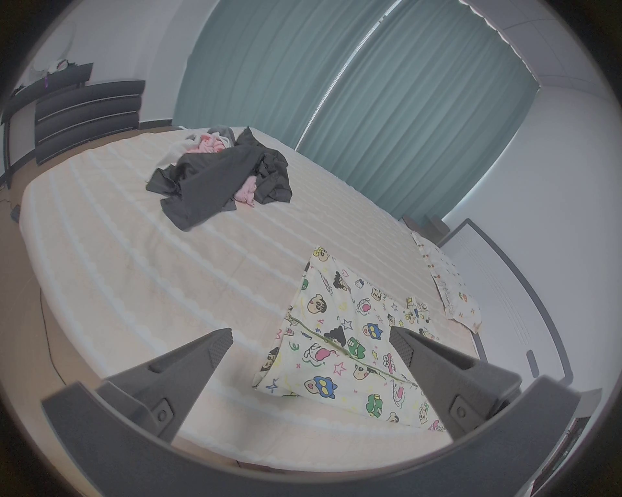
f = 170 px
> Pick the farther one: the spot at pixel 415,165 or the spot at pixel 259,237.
the spot at pixel 415,165
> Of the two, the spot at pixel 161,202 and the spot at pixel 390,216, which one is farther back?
the spot at pixel 390,216
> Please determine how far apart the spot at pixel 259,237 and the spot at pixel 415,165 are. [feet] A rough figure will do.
5 feet
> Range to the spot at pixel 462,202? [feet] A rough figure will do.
4 feet
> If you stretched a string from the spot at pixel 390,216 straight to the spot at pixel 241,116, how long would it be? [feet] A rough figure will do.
6 feet
